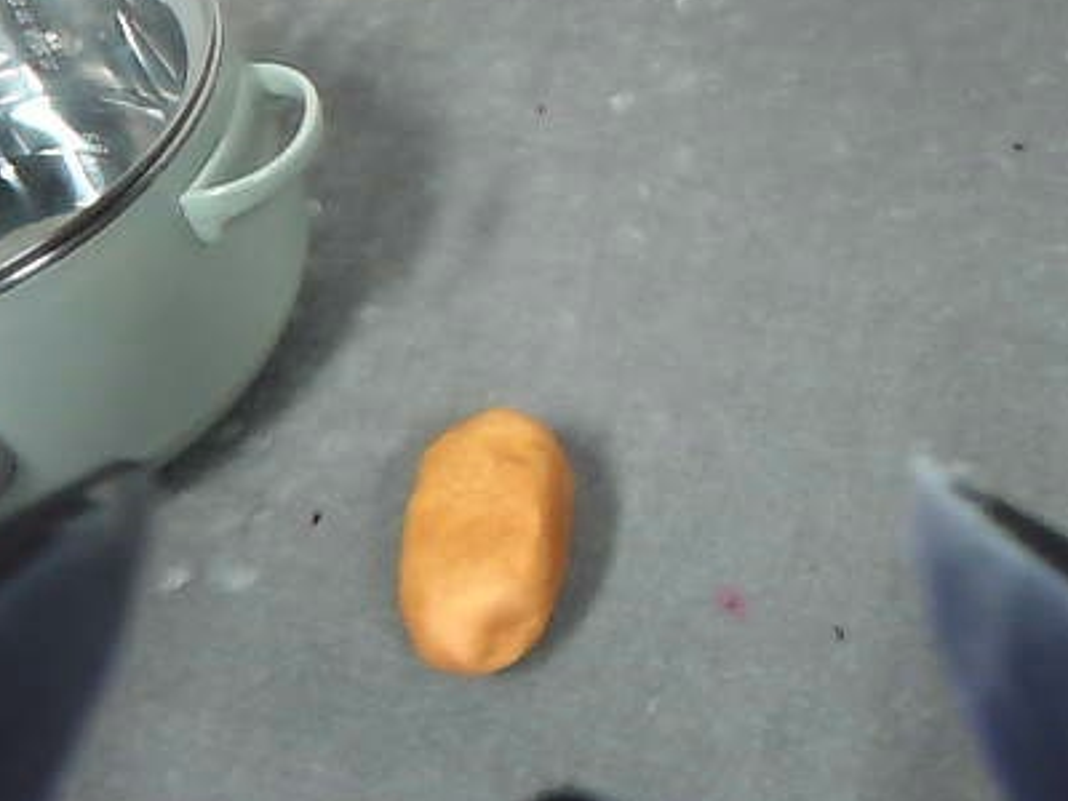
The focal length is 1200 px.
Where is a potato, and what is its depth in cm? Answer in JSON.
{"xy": [487, 527], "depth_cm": 38.6}
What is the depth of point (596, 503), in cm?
45.0
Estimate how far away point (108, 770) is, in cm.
40.1
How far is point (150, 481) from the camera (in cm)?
47.4
